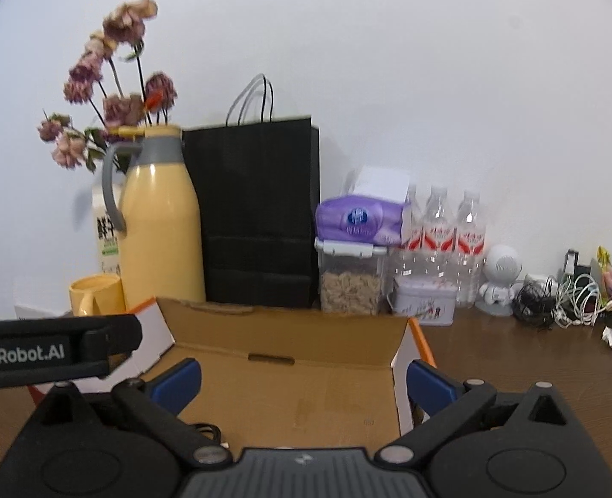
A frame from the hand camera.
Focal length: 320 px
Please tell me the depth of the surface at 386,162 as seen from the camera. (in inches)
The depth is 23.0 inches.
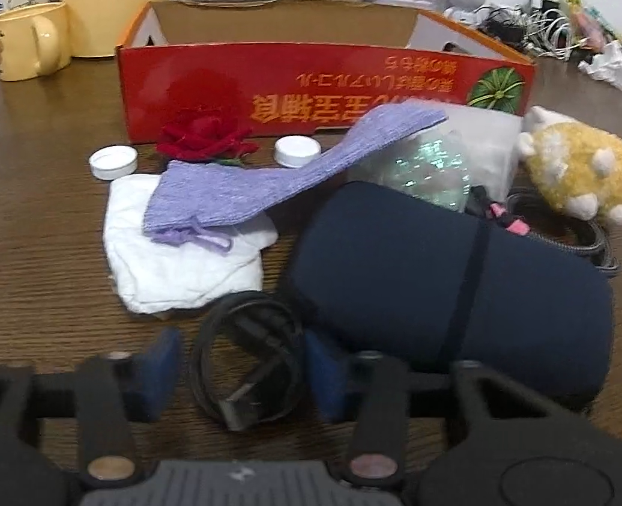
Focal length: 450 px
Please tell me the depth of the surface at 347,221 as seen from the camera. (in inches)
The depth is 7.2 inches.
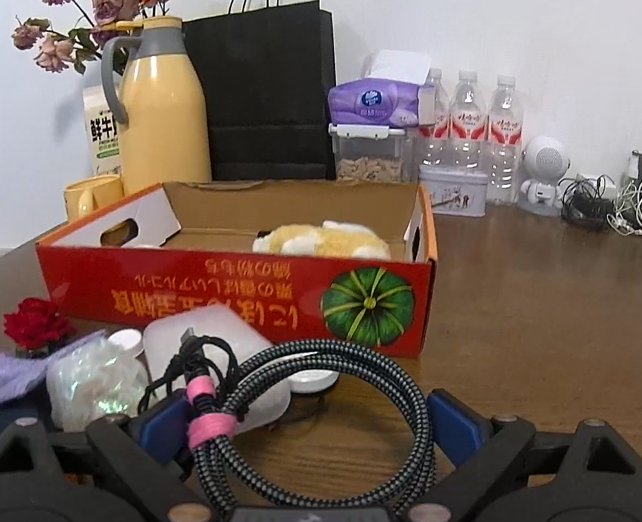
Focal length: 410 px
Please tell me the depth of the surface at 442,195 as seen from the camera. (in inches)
The depth is 23.0 inches.
